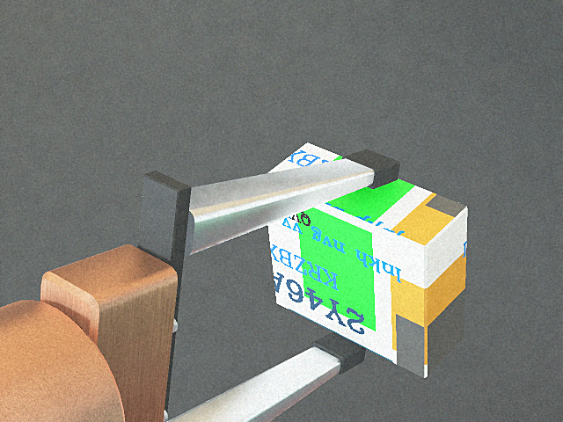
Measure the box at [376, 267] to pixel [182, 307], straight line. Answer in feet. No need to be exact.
4

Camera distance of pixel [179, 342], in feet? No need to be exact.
5

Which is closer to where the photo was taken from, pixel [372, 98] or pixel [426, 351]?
pixel [426, 351]

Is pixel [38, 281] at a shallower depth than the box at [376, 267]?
no

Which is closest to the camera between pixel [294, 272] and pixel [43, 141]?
pixel [294, 272]

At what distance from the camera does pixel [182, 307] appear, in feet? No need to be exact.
5

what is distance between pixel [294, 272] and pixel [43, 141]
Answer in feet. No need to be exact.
4

